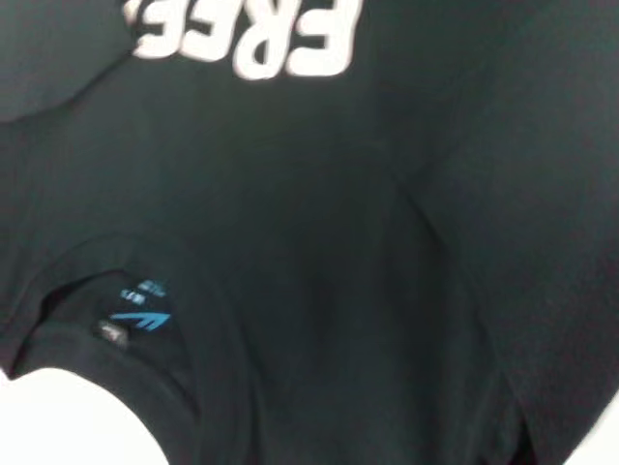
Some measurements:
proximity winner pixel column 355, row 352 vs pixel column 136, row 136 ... pixel column 355, row 352
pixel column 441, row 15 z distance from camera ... 26 cm
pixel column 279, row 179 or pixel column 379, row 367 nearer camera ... pixel column 379, row 367
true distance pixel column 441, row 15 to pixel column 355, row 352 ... 15 cm
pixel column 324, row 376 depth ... 26 cm
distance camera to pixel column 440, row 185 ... 25 cm
